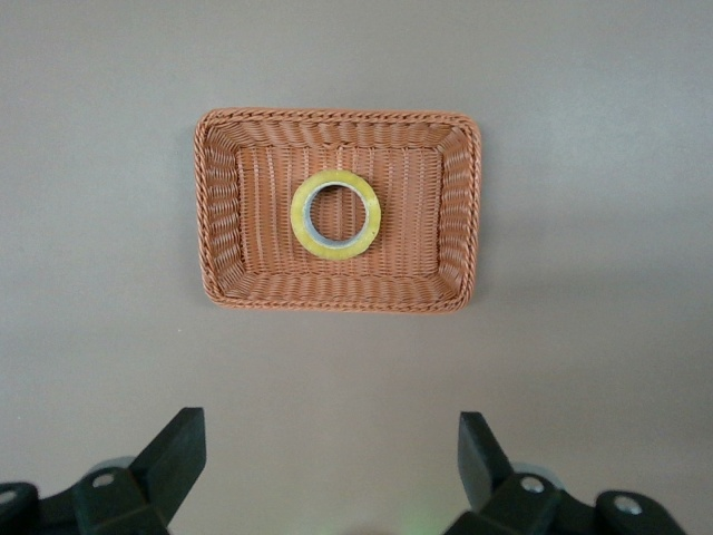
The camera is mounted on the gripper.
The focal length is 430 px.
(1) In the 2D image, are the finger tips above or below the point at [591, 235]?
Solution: below
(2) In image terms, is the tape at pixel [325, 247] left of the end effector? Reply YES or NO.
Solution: YES
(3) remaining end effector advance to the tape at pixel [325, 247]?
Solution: 388mm
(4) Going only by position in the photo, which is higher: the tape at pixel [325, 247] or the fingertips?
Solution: the tape at pixel [325, 247]
